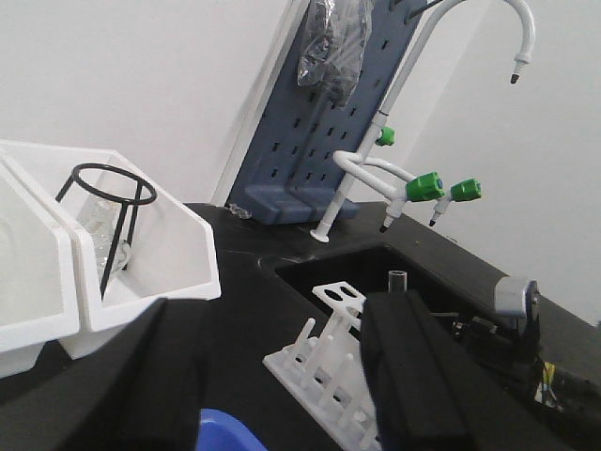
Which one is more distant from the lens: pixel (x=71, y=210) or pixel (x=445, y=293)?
pixel (x=445, y=293)

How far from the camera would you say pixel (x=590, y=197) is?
126.0 centimetres

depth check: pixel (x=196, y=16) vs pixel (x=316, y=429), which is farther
pixel (x=196, y=16)

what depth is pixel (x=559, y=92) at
128.2 centimetres

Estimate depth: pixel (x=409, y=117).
139.3 centimetres

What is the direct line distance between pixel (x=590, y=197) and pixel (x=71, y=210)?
128.4 centimetres

